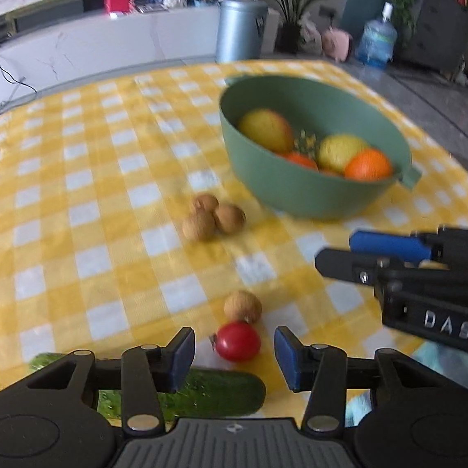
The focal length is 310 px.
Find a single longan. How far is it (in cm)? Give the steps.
Pixel: (242, 307)
Endpoints: (224, 304), (262, 309)
Apparent span = √((262 − 224)² + (309 − 304)²) = 38 px
Actual span ≈ 2.8 cm
Depth = focal length × actual span ÷ apparent span = 310 × 2.8 ÷ 38 = 22.8 cm
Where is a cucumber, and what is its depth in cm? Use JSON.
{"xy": [208, 393], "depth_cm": 16.5}
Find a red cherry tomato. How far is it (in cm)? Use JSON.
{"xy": [238, 341], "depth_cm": 19.8}
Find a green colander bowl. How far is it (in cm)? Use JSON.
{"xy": [299, 191], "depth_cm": 23.8}
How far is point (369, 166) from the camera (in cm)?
23.8
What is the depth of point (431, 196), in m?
0.350
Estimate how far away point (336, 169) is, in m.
0.287
